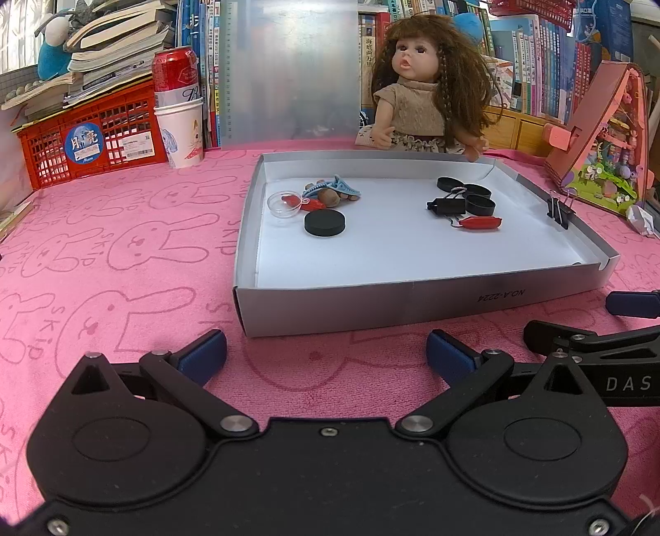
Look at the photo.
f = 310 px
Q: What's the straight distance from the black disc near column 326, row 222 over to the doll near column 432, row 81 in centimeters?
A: 28.3
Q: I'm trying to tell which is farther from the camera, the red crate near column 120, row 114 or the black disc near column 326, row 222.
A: red crate
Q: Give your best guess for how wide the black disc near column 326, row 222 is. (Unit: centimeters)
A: 3.2
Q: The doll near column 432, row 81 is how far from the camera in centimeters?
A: 35.6
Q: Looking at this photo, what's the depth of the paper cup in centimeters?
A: 36.6
